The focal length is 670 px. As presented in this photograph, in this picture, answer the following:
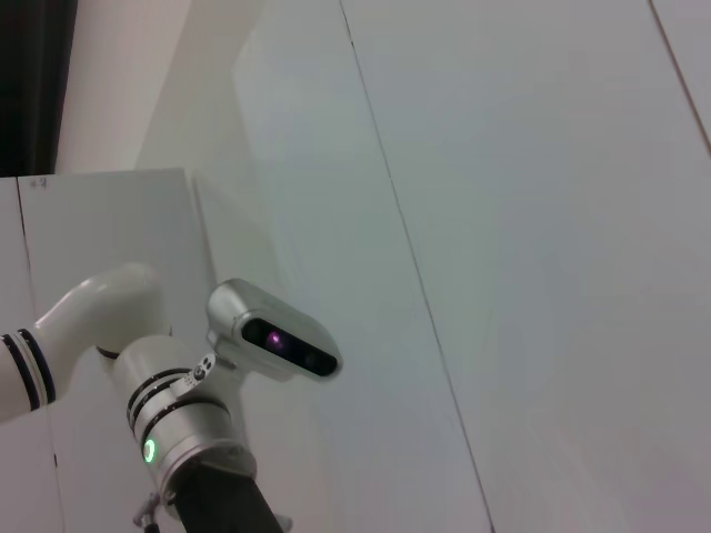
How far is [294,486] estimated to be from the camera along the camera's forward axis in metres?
1.178

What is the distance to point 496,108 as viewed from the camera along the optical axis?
2.120 ft

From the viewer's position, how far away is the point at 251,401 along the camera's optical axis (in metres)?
1.323

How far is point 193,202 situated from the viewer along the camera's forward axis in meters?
1.501

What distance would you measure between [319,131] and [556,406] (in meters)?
0.517

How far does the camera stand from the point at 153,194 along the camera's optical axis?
4.903 ft

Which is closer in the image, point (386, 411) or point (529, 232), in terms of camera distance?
point (529, 232)

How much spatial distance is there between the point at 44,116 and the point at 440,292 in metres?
2.438

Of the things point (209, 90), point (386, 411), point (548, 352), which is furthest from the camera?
point (209, 90)

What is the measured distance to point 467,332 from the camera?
0.724m

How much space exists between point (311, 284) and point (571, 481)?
1.709ft

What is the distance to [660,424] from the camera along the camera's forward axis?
0.537 meters

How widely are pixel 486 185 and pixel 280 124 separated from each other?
0.488 metres

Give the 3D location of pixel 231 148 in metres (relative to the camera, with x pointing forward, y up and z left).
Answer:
(1.254, 0.225, 0.244)

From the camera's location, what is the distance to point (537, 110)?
23.72 inches

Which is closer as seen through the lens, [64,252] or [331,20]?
[331,20]

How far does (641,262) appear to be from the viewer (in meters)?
0.531

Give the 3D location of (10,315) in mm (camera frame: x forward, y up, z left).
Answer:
(1328, -92, 689)

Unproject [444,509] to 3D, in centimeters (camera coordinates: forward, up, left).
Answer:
(79.9, -28.4, -9.7)

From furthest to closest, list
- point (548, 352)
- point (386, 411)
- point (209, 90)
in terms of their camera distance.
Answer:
point (209, 90) > point (386, 411) > point (548, 352)

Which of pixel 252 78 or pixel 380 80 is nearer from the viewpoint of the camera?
pixel 380 80

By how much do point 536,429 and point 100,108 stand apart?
1920 mm

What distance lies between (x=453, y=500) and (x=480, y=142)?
0.409m
